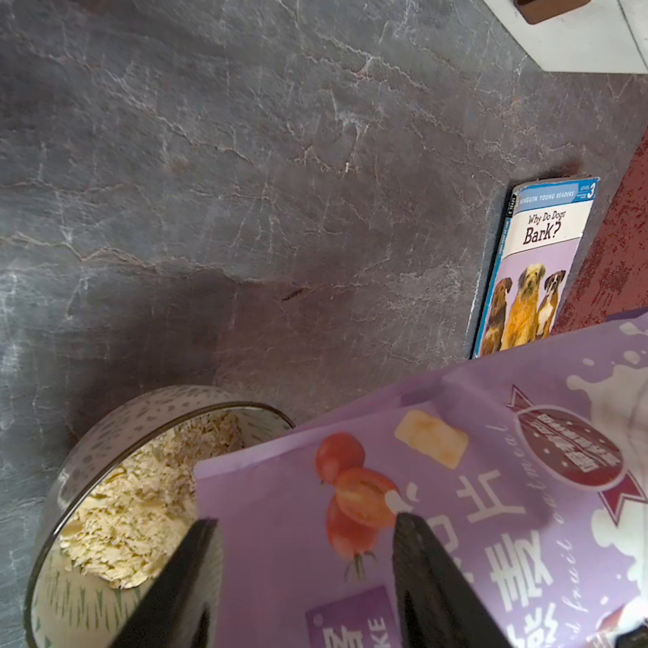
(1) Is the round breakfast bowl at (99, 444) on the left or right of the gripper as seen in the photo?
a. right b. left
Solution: b.
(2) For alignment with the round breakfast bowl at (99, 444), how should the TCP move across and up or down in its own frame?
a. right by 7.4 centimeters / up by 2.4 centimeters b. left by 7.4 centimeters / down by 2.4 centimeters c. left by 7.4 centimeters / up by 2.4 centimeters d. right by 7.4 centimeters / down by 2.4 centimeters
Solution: b.
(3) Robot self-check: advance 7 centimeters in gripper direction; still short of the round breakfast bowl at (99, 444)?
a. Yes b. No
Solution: b.
